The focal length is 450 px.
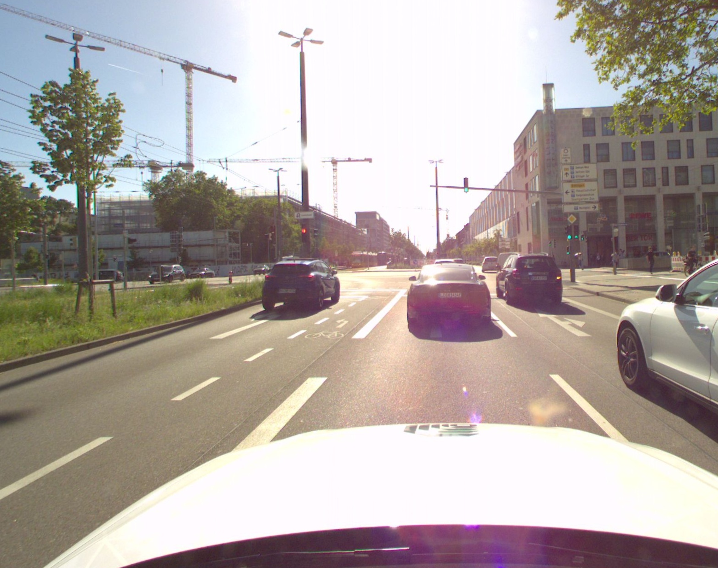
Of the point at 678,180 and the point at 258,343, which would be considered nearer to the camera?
the point at 258,343

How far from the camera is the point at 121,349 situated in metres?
8.94

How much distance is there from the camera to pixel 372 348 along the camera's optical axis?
26.5 ft

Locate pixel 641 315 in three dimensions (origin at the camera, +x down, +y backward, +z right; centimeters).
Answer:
(35, -451, 313)

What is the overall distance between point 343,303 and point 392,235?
51294mm

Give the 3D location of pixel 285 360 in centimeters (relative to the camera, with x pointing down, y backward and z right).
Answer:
(115, -730, -105)

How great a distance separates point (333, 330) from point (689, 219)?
64728mm

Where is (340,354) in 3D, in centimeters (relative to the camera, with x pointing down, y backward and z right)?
(111, -751, -23)

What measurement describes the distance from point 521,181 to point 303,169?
5173 cm

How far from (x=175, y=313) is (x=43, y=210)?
15.3 m

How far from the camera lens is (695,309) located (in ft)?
11.8

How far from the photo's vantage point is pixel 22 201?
74.0ft

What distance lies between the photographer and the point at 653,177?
52420 millimetres

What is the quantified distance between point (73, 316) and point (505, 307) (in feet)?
36.4

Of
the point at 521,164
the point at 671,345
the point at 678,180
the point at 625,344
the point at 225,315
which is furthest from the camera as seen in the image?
the point at 521,164

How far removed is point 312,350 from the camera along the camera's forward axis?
7.97 m

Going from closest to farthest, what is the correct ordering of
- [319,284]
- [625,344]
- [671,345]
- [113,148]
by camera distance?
[671,345] → [625,344] → [113,148] → [319,284]

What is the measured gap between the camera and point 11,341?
8.79 metres

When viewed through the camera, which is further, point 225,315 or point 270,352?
point 225,315

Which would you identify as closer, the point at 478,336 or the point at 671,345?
the point at 671,345

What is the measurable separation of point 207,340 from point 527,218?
63950 mm

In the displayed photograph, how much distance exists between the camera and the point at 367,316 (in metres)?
12.3

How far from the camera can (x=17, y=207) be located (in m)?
22.8
